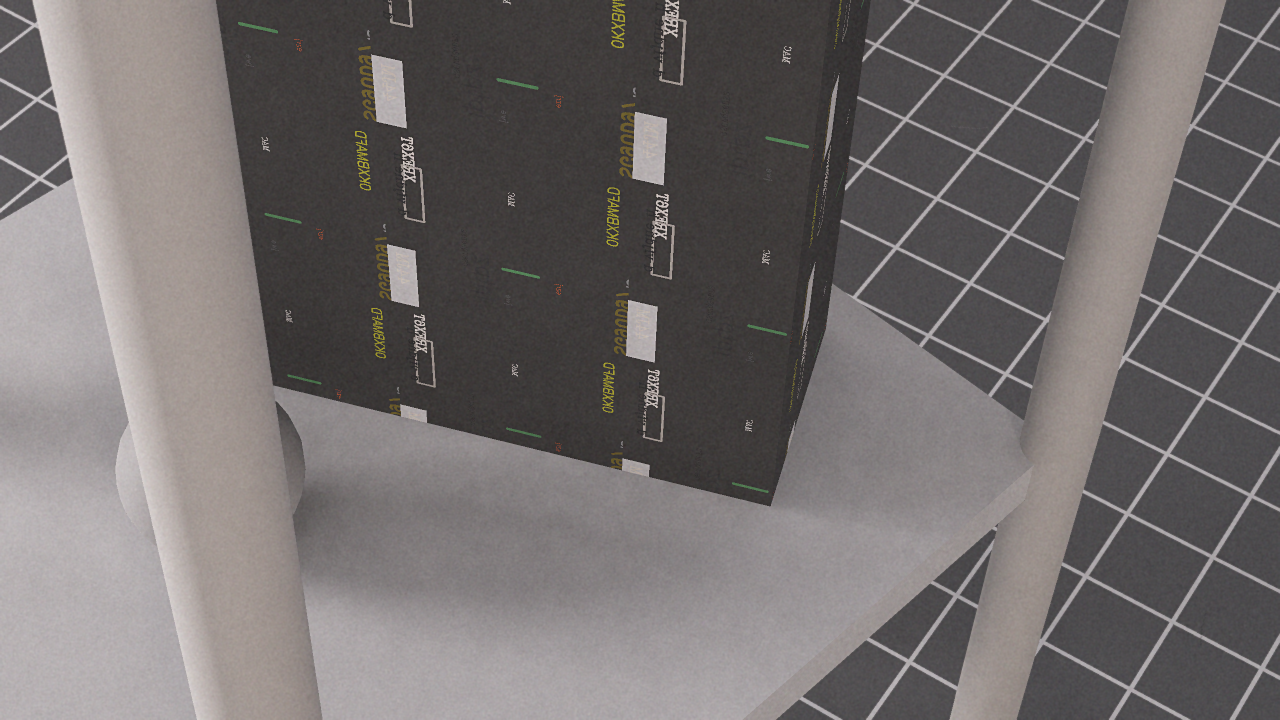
[INFO] farther object (the point at (1242, 520) | the point at (167, 703)): the point at (1242, 520)
[INFO] depth of the point at (261, 491): 0.290 meters
[INFO] depth margin the point at (30, 157) over the point at (352, 689): 0.579 meters
[INFO] farther from lens, the point at (1147, 301) or the point at (756, 351): the point at (1147, 301)
